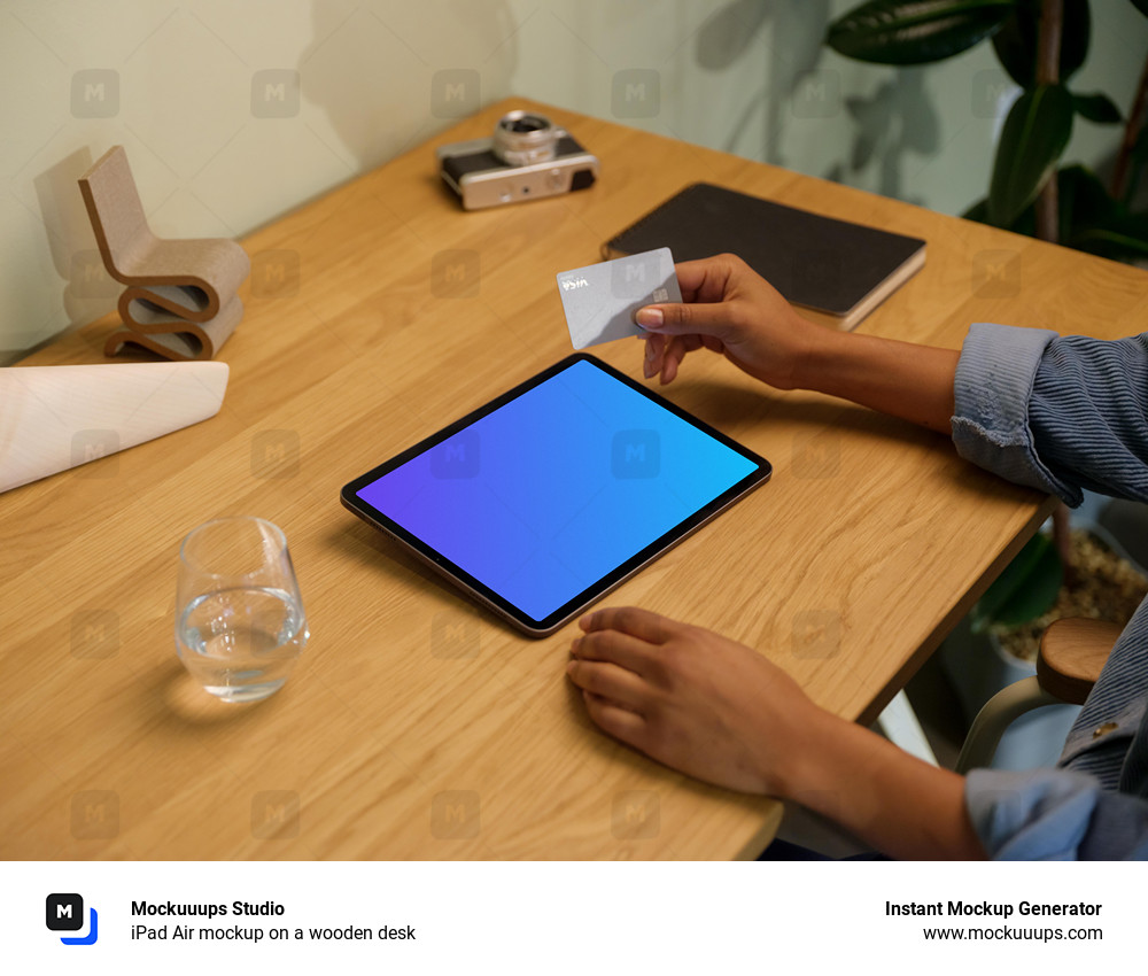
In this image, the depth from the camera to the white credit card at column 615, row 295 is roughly 116.4 centimeters.
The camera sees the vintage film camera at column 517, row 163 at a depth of 141.5 centimeters.
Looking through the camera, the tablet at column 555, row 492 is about 110.2 centimeters away.
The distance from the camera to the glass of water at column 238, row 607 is 101.0 centimeters.
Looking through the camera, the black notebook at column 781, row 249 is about 132.2 centimeters away.
